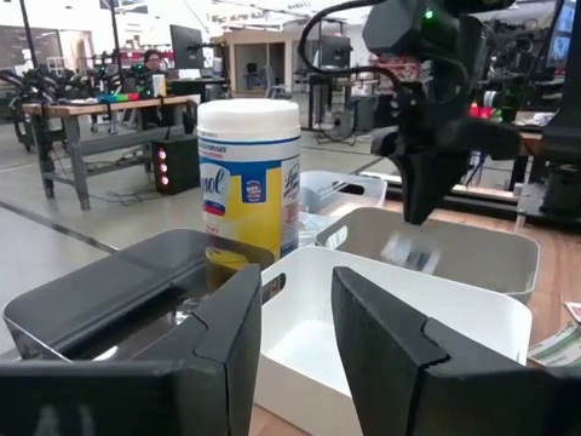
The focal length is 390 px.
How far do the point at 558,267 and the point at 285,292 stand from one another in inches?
14.97

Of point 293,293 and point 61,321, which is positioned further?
point 293,293

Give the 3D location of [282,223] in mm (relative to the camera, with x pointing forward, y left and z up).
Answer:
(404, 9, -6)

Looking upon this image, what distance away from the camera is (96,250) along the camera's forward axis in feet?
7.844

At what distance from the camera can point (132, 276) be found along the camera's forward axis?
37.7 cm

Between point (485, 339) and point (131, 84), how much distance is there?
3694 mm

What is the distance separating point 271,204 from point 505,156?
21.1cm

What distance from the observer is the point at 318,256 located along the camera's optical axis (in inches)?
15.08

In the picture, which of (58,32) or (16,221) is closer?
(16,221)

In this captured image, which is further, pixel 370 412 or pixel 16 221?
pixel 16 221

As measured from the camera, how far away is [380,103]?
384mm

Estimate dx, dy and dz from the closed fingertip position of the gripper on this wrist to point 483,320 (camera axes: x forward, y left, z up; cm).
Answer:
(20.6, -14.8, -6.0)

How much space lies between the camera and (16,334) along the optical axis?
0.265 metres

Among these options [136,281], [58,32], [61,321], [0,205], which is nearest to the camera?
[61,321]

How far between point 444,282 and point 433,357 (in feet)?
0.940

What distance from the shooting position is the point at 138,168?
4.074 m

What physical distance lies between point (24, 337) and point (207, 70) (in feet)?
13.651

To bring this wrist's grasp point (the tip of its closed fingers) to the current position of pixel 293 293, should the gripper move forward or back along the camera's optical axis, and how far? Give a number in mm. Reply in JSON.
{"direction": "forward", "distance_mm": 271}

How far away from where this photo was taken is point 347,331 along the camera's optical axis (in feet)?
0.300

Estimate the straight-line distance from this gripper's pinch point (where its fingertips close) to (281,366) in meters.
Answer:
0.174

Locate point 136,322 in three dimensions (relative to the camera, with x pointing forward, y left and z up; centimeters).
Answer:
(38.9, 15.8, -10.7)

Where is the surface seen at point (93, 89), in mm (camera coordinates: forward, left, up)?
(3228, 1674, 1096)

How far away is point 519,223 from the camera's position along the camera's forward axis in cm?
66.8

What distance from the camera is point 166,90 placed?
347.2 cm

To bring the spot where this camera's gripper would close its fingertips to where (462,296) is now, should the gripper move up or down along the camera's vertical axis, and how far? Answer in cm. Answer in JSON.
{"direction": "down", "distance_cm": 4.2}

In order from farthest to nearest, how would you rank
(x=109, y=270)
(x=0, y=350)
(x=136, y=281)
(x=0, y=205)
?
1. (x=0, y=205)
2. (x=0, y=350)
3. (x=136, y=281)
4. (x=109, y=270)

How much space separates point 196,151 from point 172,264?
3.267m
